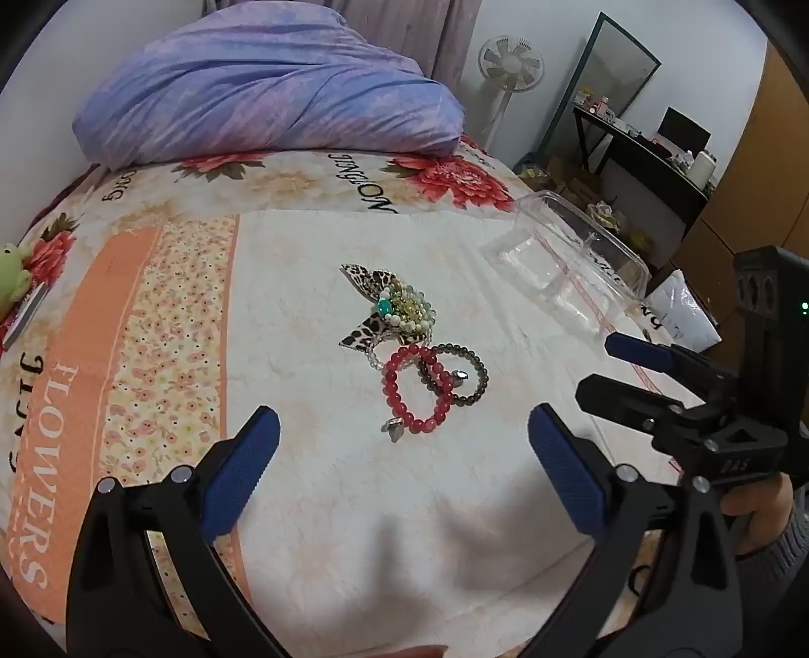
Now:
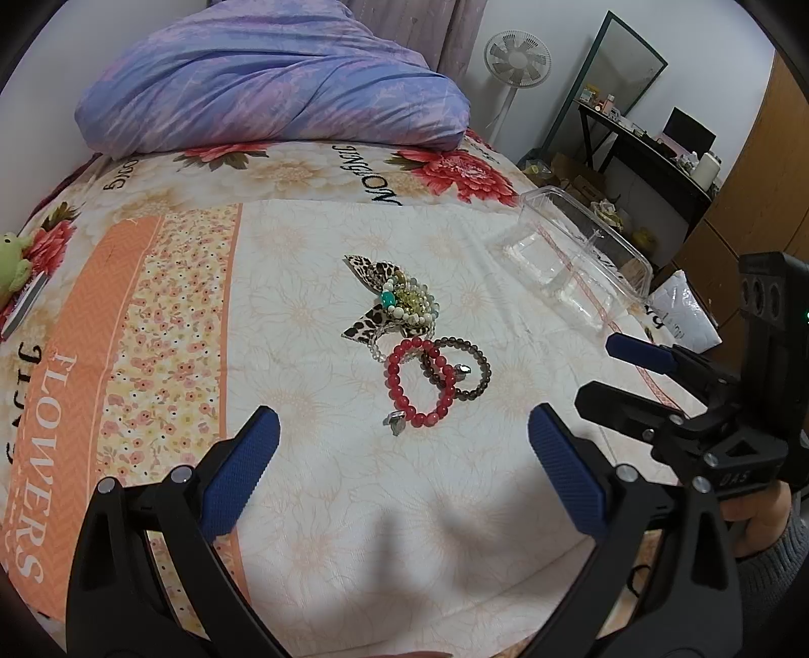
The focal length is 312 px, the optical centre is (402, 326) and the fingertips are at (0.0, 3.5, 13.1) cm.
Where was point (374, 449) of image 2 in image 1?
[373, 457]
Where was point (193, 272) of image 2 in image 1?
[192, 283]
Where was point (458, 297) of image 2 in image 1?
[454, 304]
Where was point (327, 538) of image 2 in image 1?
[329, 545]
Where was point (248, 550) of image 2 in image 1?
[250, 558]
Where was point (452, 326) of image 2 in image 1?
[449, 333]
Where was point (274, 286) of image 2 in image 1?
[272, 296]
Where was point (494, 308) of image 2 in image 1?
[491, 314]
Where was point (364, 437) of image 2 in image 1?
[364, 444]
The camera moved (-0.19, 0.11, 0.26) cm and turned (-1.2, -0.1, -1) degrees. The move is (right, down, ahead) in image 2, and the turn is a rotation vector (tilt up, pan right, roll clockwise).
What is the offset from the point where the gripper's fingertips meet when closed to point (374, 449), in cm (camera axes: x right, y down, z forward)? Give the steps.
Same point in image 1: (373, 457)
Lens distortion: small
Without the rotation = (373, 457) rotated by (1.2, 0.1, 1) degrees = (372, 449)
Disparity in x = 372 − 374 = -2 px, too small to triangulate
Estimated depth ≈ 21.0 cm
Right of the camera ≈ -2.0 cm
Down from the camera ≈ 8.8 cm
Offset = (right, down, depth) − fingertips = (-2.0, 8.8, 21.0) − (0.0, 3.5, 13.1) = (-2.0, 5.3, 7.9) cm
Would the fingertips close on that exact spot? no
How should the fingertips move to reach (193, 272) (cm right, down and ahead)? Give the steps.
Same point in image 1: (192, 283)
Lens distortion: too large to triangulate
Estimated depth ≈ 25.4 cm
Right of the camera ≈ -20.7 cm
Down from the camera ≈ -5.3 cm
Offset = (right, down, depth) − fingertips = (-20.7, -5.3, 25.4) − (0.0, 3.5, 13.1) = (-20.7, -8.8, 12.3) cm
Would the fingertips close on that exact spot? no
